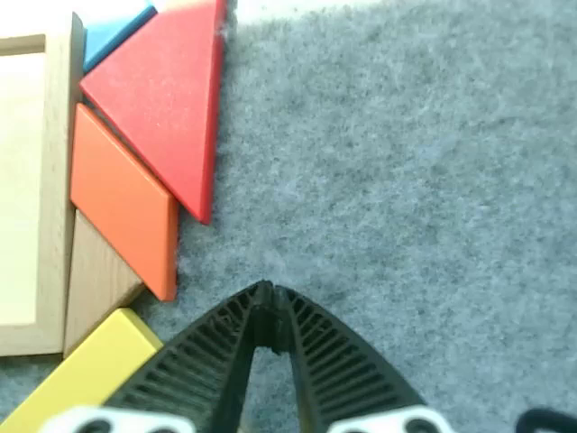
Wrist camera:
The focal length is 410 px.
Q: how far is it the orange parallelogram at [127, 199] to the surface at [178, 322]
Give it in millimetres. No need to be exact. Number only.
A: 44
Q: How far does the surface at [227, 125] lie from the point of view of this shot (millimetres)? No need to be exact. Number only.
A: 147
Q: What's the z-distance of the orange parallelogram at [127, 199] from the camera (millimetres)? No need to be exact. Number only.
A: 135
